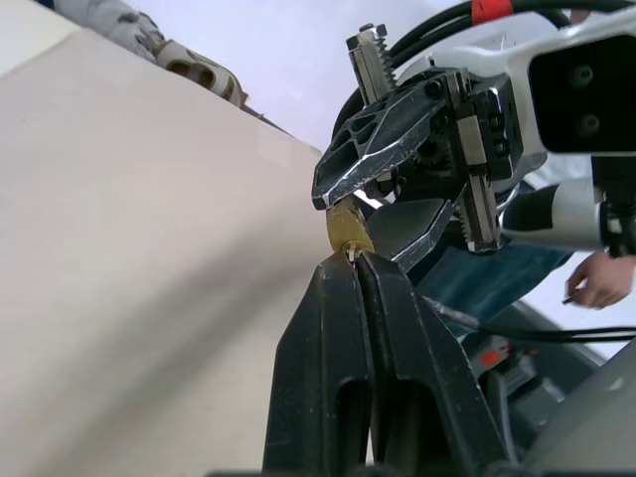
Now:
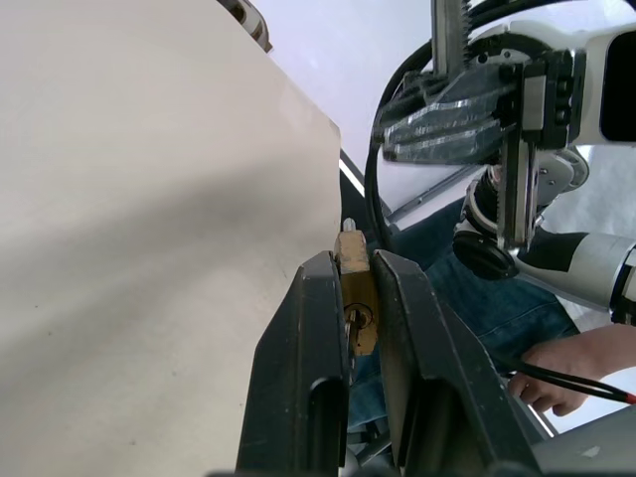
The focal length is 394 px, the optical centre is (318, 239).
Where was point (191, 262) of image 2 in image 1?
[209, 320]
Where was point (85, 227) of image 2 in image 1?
[109, 315]
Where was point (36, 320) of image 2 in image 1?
[85, 407]
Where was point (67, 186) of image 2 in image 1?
[86, 284]
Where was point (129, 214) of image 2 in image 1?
[145, 293]
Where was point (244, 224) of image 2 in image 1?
[251, 271]
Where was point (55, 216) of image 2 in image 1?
[81, 313]
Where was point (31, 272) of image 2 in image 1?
[72, 367]
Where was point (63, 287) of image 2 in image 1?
[101, 373]
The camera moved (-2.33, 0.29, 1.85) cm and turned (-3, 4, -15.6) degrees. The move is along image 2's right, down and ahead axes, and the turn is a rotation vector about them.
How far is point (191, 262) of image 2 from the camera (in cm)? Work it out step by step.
Match in image 1: (209, 320)
Lens distortion: small
With the camera's turn undone = (209, 320) rotated by (3, -4, 15.6) degrees = (165, 264)
Disparity in x = 165 − 191 = -26 px
Pixels from centre = 165 − 318 = -153 px
Depth = (focal length × move right − pixels from centre × move ahead) ÷ disparity = (394 × (-2.33) − (-153) × 1.85) ÷ (-26) = (-918.02 − (-283.05)) ÷ (-26) = -634.97 ÷ (-26) = 24.4 cm
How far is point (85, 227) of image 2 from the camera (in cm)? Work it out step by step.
Match in image 1: (109, 315)
Lens distortion: small
With the camera's turn undone = (109, 315) rotated by (3, -4, 15.6) degrees = (63, 232)
Disparity in x = 63 − 85 = -22 px
Pixels from centre = 63 − 318 = -255 px
Depth = (focal length × move right − pixels from centre × move ahead) ÷ disparity = (394 × (-2.33) − (-255) × 1.85) ÷ (-22) = (-918.02 − (-471.75)) ÷ (-22) = -446.27 ÷ (-22) = 20.3 cm
